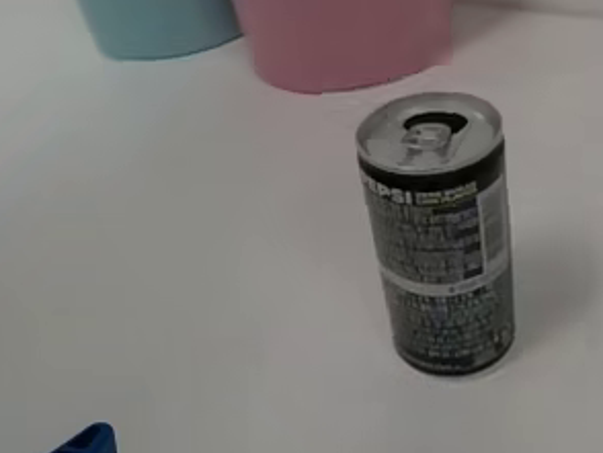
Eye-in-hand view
gripper opening for the can: 0.050 m
true length of the can: 0.112 m
camera depth of the can: 0.279 m
